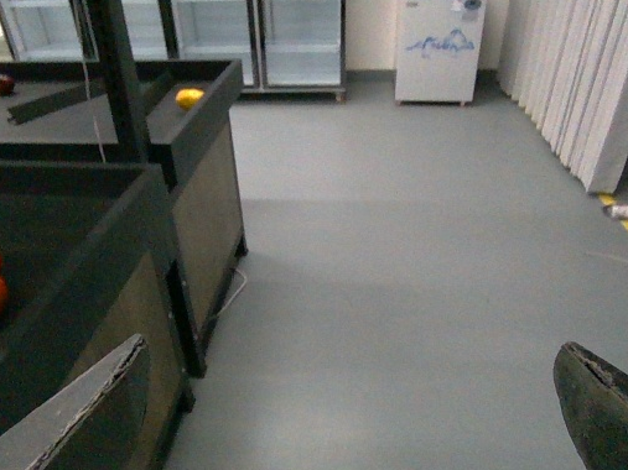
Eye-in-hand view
Please tell me whether pixel (144, 346) or pixel (53, 416) is farther from the camera.
pixel (144, 346)

What distance separates pixel (57, 440) from the camera in millimeters? Number only.
69

How far away does pixel (605, 369) sit from the point where this was shot in millimeters? Number only.
86

Tell me the distance from the camera to pixel (613, 386). I need it in millimeters. Number only.
82

